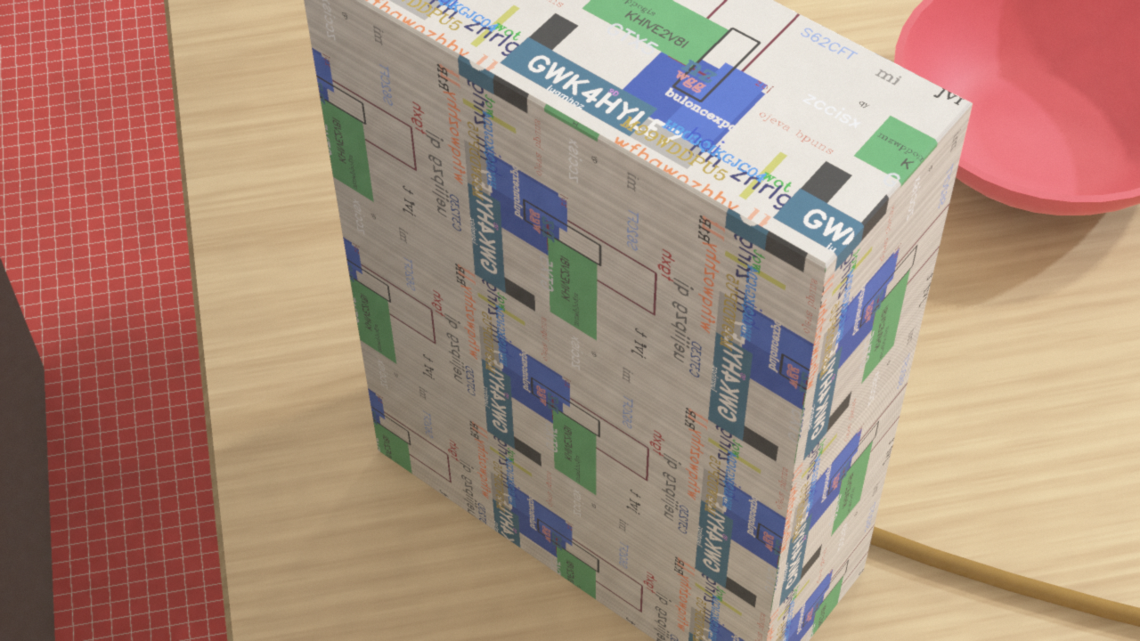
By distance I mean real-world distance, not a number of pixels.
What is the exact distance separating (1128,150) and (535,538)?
0.898ft

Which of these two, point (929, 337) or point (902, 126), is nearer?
point (902, 126)

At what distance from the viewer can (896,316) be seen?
18.65 inches

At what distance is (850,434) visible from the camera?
0.497 m

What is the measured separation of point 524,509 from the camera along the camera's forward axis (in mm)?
588

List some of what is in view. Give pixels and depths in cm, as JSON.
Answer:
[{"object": "bowl", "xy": [1038, 96], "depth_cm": 72.0}]

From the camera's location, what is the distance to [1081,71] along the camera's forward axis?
72.5 cm

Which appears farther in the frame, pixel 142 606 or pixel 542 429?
pixel 142 606

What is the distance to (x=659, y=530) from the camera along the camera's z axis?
0.537 m

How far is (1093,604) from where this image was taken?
0.591 m

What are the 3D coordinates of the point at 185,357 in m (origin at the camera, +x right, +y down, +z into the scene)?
(-0.298, 0.029, 1.485)

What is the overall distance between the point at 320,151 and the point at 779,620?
0.893 feet

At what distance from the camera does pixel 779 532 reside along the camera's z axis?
49.4cm

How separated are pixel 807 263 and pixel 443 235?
12.8 centimetres

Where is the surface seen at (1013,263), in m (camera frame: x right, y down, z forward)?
(0.157, -0.020, 0.678)

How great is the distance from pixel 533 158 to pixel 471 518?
198 millimetres

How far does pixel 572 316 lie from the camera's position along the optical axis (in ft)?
1.601

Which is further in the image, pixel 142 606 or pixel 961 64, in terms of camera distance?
pixel 142 606
